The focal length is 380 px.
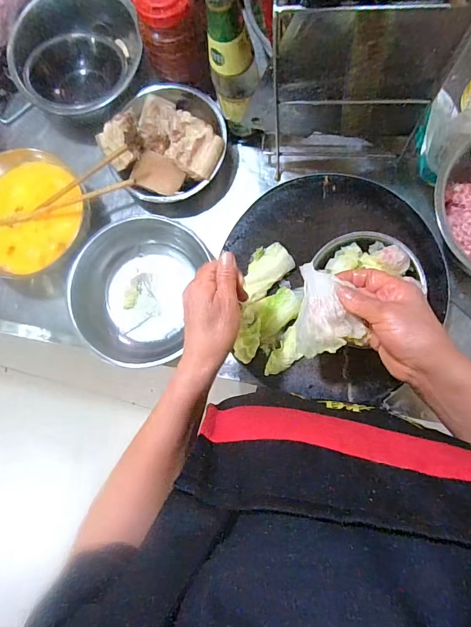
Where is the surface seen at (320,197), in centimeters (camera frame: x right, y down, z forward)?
(12.3, -16.6, 55.6)

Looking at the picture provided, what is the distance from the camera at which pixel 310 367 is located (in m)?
0.52

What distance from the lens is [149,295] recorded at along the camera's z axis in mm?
600

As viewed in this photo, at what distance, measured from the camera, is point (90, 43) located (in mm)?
622

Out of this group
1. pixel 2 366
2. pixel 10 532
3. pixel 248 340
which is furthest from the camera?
pixel 10 532

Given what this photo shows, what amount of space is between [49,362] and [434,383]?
4.789 ft

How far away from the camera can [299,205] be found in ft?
1.82

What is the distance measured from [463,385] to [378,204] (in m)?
0.32

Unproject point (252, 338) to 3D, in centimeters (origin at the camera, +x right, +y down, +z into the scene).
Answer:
(2.4, 3.4, 52.0)

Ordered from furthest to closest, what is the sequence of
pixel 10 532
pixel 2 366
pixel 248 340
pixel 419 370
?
pixel 10 532 → pixel 2 366 → pixel 248 340 → pixel 419 370

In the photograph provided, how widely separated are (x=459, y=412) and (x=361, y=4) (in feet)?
1.22

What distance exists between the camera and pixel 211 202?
0.66 metres

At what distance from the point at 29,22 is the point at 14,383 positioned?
126.6 centimetres

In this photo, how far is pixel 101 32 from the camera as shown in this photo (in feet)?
2.06

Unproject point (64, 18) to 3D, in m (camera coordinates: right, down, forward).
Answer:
(-0.257, -0.443, 0.605)

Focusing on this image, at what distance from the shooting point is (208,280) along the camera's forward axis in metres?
0.39

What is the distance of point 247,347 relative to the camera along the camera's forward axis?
0.52 meters

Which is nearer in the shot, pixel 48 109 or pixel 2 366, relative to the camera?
pixel 48 109

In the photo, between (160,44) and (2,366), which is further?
(2,366)

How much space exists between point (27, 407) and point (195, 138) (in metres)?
1.39

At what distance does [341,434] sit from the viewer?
9.79 inches

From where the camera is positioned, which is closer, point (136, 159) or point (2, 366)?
point (136, 159)

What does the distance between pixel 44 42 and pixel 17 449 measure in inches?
57.93
